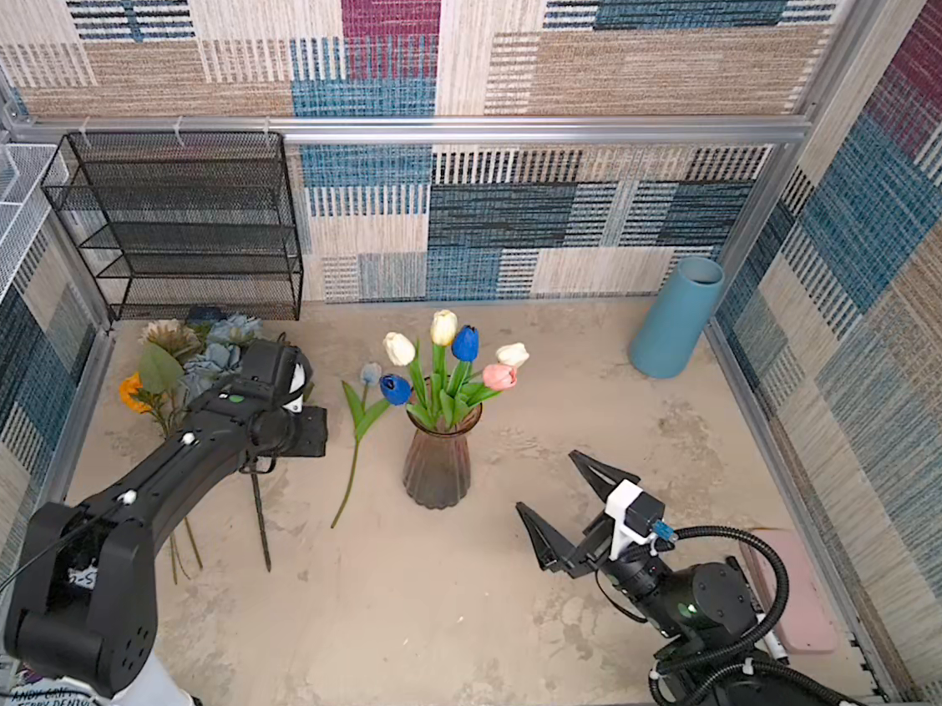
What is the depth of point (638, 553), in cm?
68.0
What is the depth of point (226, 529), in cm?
94.6
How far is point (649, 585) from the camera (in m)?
0.671
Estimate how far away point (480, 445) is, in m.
1.052
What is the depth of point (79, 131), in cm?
93.0
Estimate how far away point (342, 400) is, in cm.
108.9
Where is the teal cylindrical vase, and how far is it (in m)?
(673, 335), 1.067 m
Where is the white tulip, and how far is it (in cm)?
(513, 354), 83.9 cm
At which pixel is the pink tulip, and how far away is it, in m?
(496, 377), 0.742 m
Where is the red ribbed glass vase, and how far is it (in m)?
(436, 475), 0.926 m
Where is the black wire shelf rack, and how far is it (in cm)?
(159, 219), 112.0 cm
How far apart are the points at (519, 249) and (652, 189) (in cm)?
24.7
